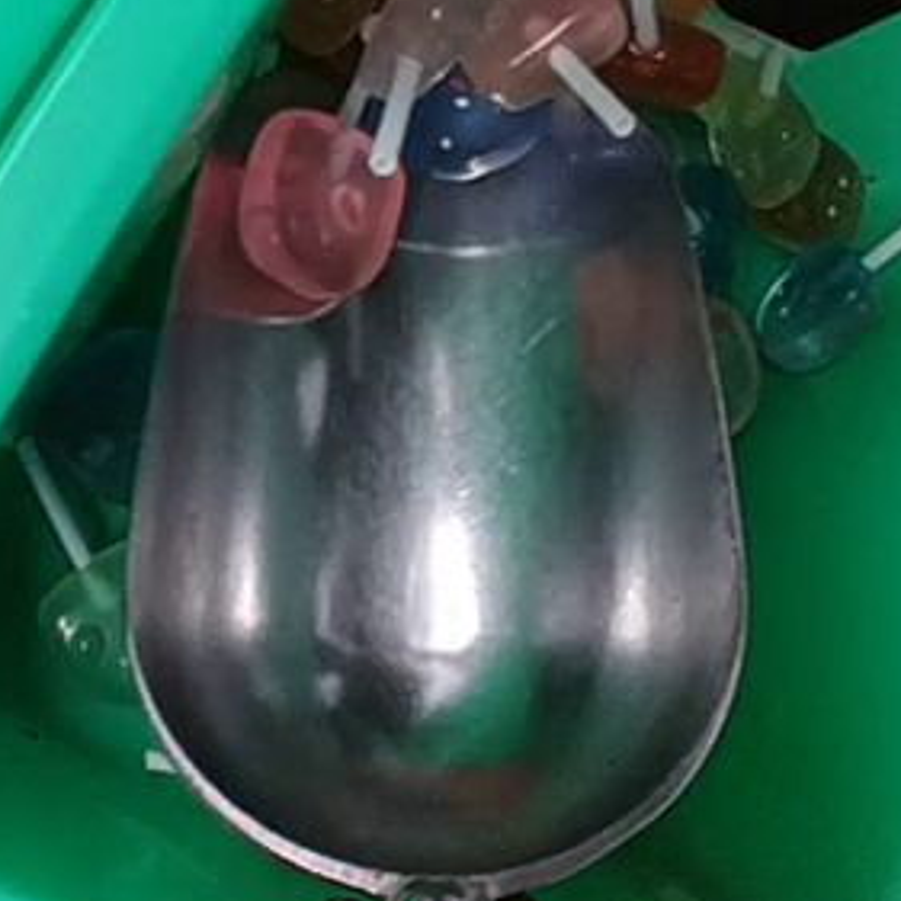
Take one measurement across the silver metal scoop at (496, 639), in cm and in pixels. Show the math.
Physical size ≈ 5.5 cm
Edge pixels: (148, 707), (740, 593)
Size in pixels = √((740 − 148)² + (707 − 593)²) = 603 px
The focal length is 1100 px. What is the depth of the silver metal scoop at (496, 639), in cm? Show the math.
Depth = focal length × physical size / size in pixels = 1100 × 5.5 / 603 = 10.0 cm
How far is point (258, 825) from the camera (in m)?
0.09
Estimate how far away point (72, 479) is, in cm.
14.2
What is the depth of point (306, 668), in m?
0.10
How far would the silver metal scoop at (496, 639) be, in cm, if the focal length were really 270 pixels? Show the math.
Depth = focal length × physical size / size in pixels = 270 × 5.5 / 603 = 2.5 cm
